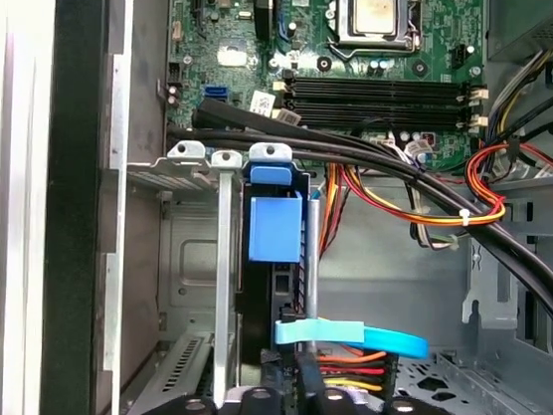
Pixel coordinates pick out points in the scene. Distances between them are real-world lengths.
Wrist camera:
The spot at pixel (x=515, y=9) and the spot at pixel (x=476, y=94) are 2.6 inches apart.
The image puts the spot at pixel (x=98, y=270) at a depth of 5.6 inches.
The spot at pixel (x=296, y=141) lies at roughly 9.1 inches from the camera.
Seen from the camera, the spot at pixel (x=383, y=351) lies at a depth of 6.6 inches.
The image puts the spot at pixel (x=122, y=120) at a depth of 5.9 inches.
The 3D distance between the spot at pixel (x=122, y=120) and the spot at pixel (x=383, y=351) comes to 5.6 inches.
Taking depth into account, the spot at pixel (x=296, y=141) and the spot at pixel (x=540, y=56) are 8.4 inches apart.
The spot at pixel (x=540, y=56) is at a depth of 11.8 inches.
